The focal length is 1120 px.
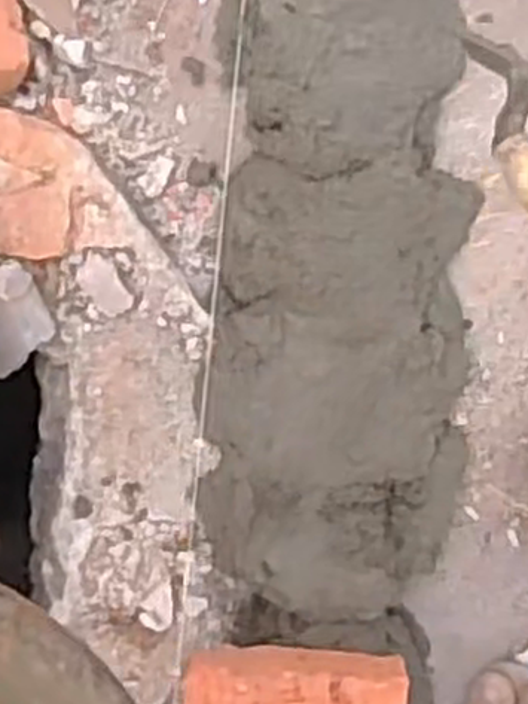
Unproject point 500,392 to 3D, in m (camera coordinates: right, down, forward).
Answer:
(0.186, 0.031, 0.874)

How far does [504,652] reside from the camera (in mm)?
901

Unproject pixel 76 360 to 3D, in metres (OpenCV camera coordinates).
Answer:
(-0.139, 0.006, 0.857)

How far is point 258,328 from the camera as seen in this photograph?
0.82 metres

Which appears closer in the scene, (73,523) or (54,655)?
(54,655)

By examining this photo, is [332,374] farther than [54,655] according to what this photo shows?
Yes

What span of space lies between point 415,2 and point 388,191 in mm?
144

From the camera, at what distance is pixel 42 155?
0.81 m

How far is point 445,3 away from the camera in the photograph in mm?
815

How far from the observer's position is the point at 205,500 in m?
0.85

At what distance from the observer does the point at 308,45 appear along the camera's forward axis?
80.4 centimetres

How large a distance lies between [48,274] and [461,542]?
38.2 cm

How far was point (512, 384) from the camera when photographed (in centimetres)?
87.4

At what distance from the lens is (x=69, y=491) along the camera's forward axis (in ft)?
2.85

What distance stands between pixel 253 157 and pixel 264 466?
0.23m

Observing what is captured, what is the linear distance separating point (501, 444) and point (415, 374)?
10.9 centimetres

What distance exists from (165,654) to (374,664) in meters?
0.17

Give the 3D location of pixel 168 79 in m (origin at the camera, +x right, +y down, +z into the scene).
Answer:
(-0.072, -0.206, 0.845)

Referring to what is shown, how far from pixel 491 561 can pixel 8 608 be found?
50.6cm

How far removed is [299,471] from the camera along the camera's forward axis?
33.02 inches
